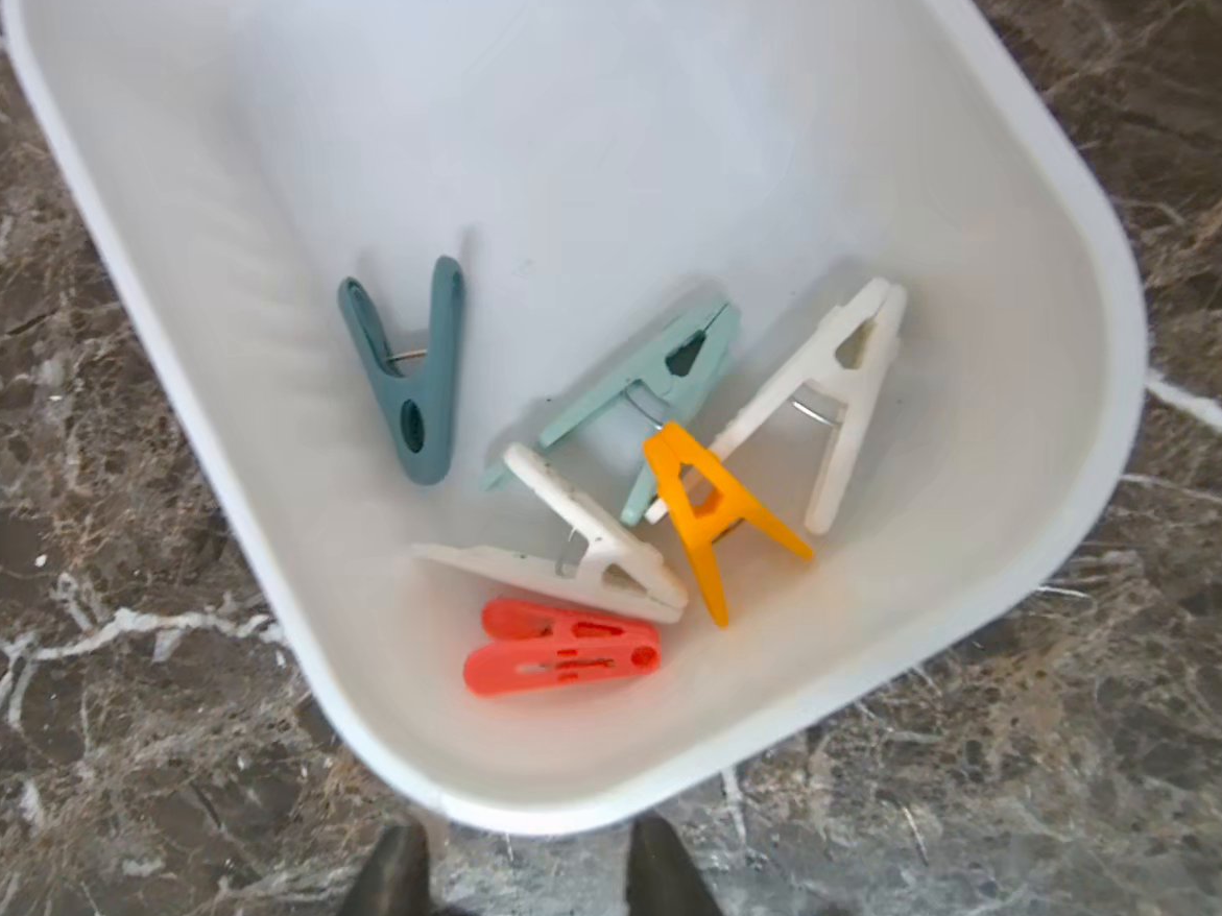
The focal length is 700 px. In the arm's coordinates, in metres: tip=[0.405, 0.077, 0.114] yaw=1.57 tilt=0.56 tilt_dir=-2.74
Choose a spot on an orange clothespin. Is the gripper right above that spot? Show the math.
Orange clothespin: pixel (552, 646)
Where the gripper would land: (585, 742)
Gap right in the picture ~ -0.012 m
Gap up in the picture ~ 0.013 m
Picture right, in the arm's axes = (cos(yaw), sin(yaw)) = (cos(1.57), sin(1.57)) = (0.001, 1.000)
Picture up, in the arm's axes = (-sin(yaw), cos(yaw)) = (-1.000, 0.001)
Move = gap right * picture right + gap up * picture up = -0.012 * (0.001, 1.000) + 0.013 * (-1.000, 0.001) = (-0.013, -0.012) m
New position = tip + move = (0.405, 0.077) + (-0.013, -0.012) = (0.392, 0.065) m
Distance to move = sqrt((-0.013)**2 + (-0.012)**2) = 0.018 m
Lined up (within 0.02 m)? 0.018 < 0.02, so yes
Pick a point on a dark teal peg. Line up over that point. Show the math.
Dark teal peg: pixel (420, 399)
Where the gripper would land: (585, 742)
Gap right in the picture ~ -0.051 m
Gap up in the picture ~ 0.071 m
Picture right, in the arm's axes = (cos(yaw), sin(yaw)) = (cos(1.57), sin(1.57)) = (0.001, 1.000)
Picture up, in the arm's axes = (-sin(yaw), cos(yaw)) = (-1.000, 0.001)
Move = gap right * picture right + gap up * picture up = -0.051 * (0.001, 1.000) + 0.071 * (-1.000, 0.001) = (-0.071, -0.051) m
New position = tip + move = (0.405, 0.077) + (-0.071, -0.051) = (0.334, 0.026) m
Distance to move = sqrt((-0.071)**2 + (-0.051)**2) = 0.087 m
Lined up to begin with (within 0.02 m)? 0.087 >= 0.02, so no
